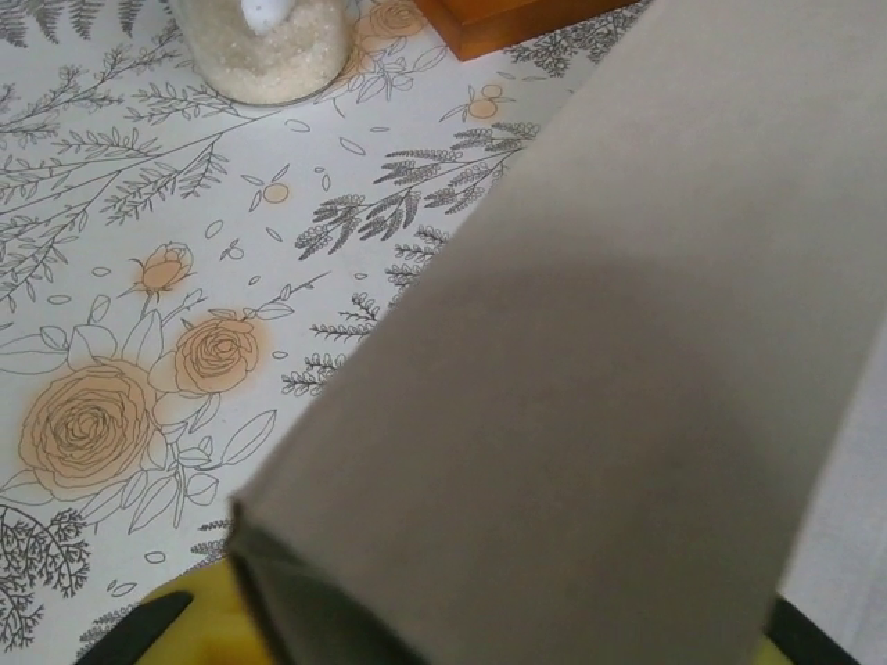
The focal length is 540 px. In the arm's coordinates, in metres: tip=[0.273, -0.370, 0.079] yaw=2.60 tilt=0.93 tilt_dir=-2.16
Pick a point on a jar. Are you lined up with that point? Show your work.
Jar: pixel (264, 51)
Spot straight below the gripper: (447, 561)
Offset right in the picture ≈ -0.067 m
Offset up in the picture ≈ 0.171 m
Picture right, in the arm's axes = (cos(yaw), sin(yaw)) = (cos(2.60), sin(2.60)) = (-0.857, 0.516)
Picture up, in the arm's axes = (-sin(yaw), cos(yaw)) = (-0.516, -0.857)
Move = offset right · picture right + offset up · picture up = -0.067 · (-0.857, 0.516) + 0.171 · (-0.516, -0.857) = (-0.031, -0.181) m
Goal = tip + move = (0.273, -0.370) + (-0.031, -0.181) = (0.242, -0.551) m
Length of the move = √((-0.031)² + (-0.181)²) = 0.184 m
Lined up (within 0.02 m)? 0.184 ≥ 0.02, so no
